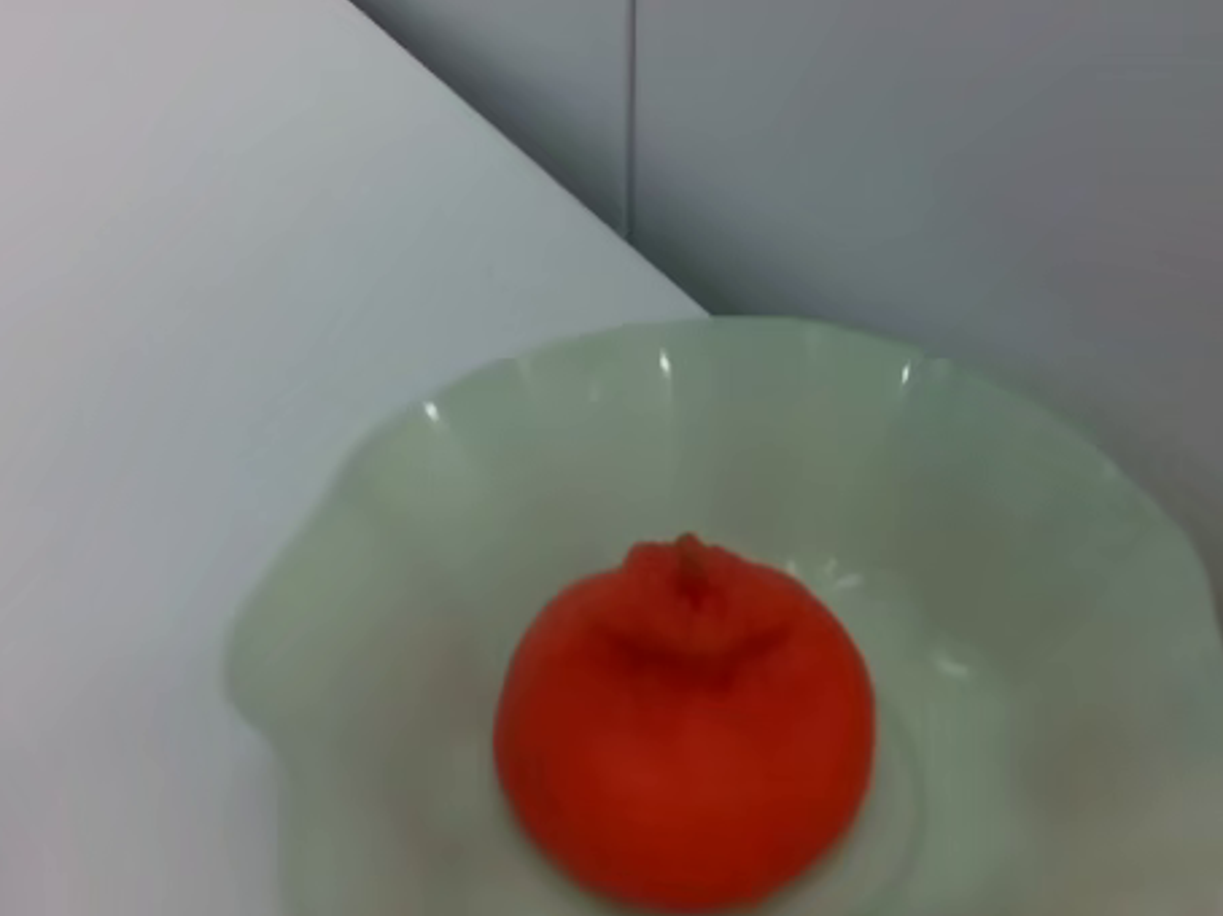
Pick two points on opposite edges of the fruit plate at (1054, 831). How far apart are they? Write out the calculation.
Real size ≈ 20.6 cm
Opposite edges: (281, 847), (1207, 588)
Size in pixels = √((1207 - 281)² + (847 - 588)²) = 962 px
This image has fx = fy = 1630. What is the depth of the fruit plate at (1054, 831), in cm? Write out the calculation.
Depth = focal length × real size / size in pixels = 1630 × 20.6 / 962 = 34.9 cm
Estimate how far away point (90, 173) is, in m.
0.530
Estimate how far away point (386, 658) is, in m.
0.370
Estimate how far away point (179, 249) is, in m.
0.508
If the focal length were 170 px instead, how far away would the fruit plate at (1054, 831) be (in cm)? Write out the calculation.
Depth = focal length × real size / size in pixels = 170 × 20.6 / 962 = 3.6 cm
